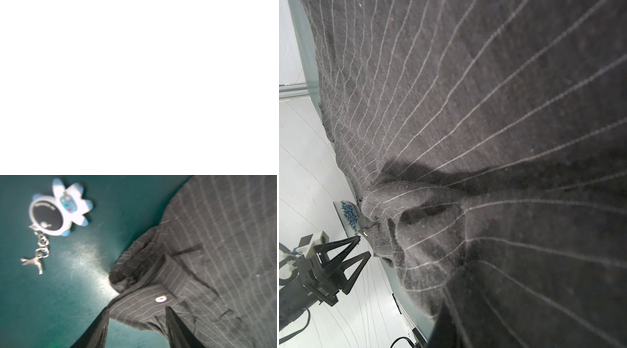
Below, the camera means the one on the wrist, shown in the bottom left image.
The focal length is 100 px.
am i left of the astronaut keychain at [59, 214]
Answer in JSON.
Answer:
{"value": false}
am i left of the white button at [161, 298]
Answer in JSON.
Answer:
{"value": true}
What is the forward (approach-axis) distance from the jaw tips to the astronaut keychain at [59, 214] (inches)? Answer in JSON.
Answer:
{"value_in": 1.0}
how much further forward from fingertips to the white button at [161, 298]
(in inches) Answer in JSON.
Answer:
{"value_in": 0.7}
